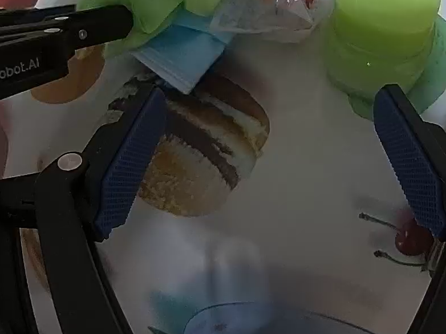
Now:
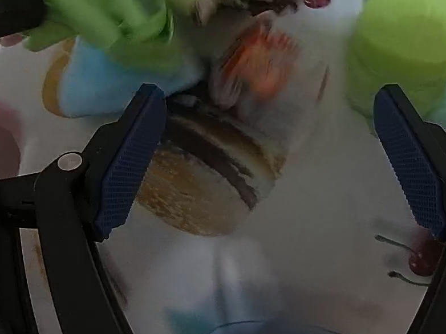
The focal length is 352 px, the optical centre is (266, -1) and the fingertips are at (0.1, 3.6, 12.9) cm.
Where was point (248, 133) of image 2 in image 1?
[229, 113]
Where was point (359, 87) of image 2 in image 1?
[339, 63]
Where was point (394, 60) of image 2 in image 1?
[373, 34]
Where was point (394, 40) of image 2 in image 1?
[370, 12]
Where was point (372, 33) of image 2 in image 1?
[348, 6]
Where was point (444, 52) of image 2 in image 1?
[420, 24]
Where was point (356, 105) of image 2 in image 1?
[337, 81]
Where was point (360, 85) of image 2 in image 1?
[340, 60]
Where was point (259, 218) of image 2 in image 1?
[241, 197]
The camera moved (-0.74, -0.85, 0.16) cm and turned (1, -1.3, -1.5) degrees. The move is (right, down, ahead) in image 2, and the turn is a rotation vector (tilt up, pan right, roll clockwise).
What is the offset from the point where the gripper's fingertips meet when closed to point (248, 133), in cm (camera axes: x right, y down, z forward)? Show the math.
Match in image 1: (229, 113)
Lens distortion: too large to triangulate
Depth ≈ 17.8 cm
Right of the camera ≈ -1.0 cm
Down from the camera ≈ 7.2 cm
Offset = (right, down, depth) - fingertips = (-1.0, 7.2, 17.8) - (0.1, 3.6, 12.9) = (-1.1, 3.6, 4.9) cm
Would the fingertips close on that exact spot? no
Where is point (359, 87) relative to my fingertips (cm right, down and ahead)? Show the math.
Match in image 1: (339, 63)
Lens distortion: too large to triangulate
Depth ≈ 16.3 cm
Right of the camera ≈ 4.5 cm
Down from the camera ≈ 4.3 cm
Offset = (right, down, depth) - fingertips = (4.5, 4.3, 16.3) - (0.1, 3.6, 12.9) = (4.4, 0.7, 3.4) cm
Would the fingertips close on that exact spot? no
